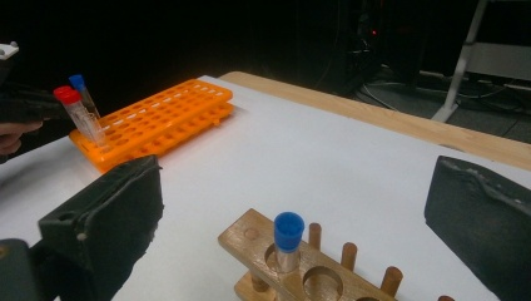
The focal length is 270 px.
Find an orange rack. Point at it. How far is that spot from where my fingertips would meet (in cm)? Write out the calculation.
Where the fingertips would meet: at (286, 166), depth ≈ 11.2 cm
Orange rack: at (147, 128), depth ≈ 40.6 cm
Forward = object depth - fingertip depth = 40.6 - 11.2 = 29.4 cm
Right of the fingertips ≈ -18.5 cm
Down from the fingertips ≈ -3.9 cm
Straight-line distance = √(forward² + right² + down²) = √(29.4² + (-18.5)² + (-3.9)²) = 35.0 cm
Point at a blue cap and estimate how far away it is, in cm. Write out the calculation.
Pixel: (288, 221)
Edges: (289, 212), (289, 252)
Span in the image = 252 - 212 = 40 px
Actual span ≈ 2.2 cm
Depth = focal length · actual span / span in the image = 270 · 2.2 / 40 = 14.8 cm
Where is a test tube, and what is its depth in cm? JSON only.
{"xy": [83, 118], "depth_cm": 35.9}
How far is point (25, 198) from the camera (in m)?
0.375
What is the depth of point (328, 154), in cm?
38.6
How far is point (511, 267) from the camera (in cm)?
6.2
